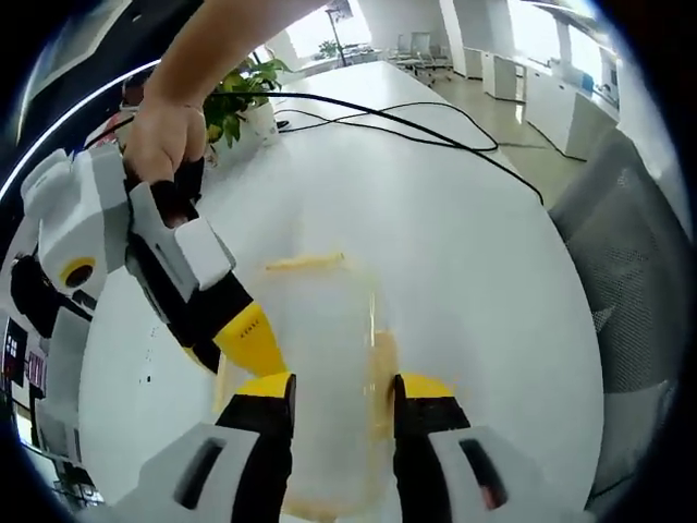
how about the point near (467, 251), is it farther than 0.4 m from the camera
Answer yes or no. no
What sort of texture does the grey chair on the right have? A fine mesh weave
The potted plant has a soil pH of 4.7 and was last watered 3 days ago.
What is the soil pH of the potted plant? 4.7
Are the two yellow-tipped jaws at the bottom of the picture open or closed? They are open, with a gap between them.
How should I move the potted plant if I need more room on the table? Lift it by the pot, keeping it upright
